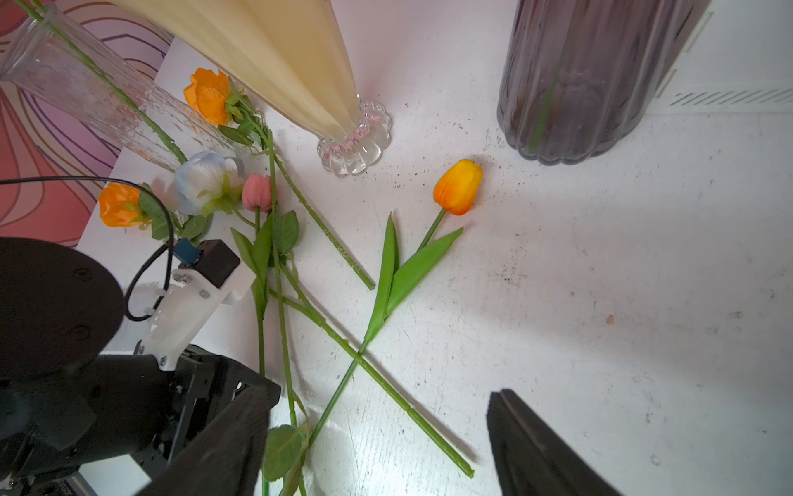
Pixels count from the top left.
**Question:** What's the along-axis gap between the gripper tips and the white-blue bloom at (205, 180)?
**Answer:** about 26.4 cm

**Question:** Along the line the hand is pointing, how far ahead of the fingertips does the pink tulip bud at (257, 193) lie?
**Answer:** about 25.5 cm

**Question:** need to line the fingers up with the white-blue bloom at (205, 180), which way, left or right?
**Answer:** left

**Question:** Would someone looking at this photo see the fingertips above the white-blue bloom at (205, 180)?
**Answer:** no

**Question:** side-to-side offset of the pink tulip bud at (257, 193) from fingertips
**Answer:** 15.1 cm to the left

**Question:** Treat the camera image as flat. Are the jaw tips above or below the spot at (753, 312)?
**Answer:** below

